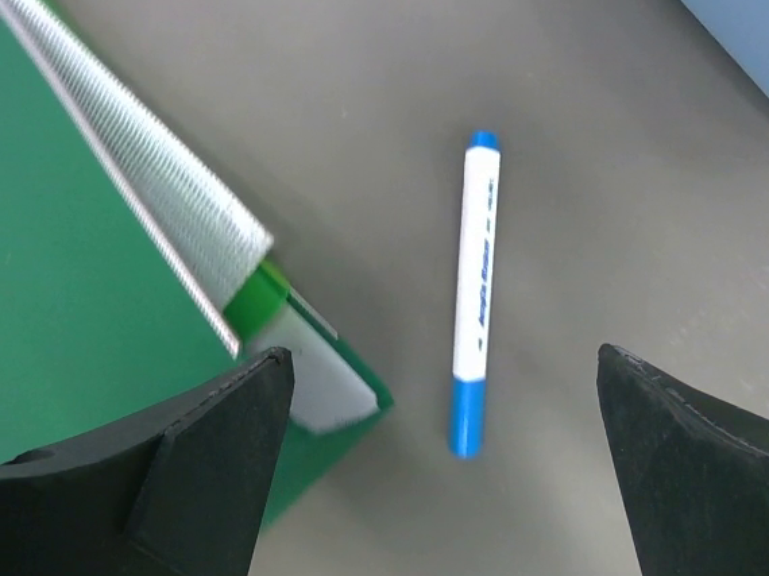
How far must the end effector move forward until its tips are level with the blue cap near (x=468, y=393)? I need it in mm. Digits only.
18
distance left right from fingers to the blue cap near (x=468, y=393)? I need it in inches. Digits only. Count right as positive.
0.4
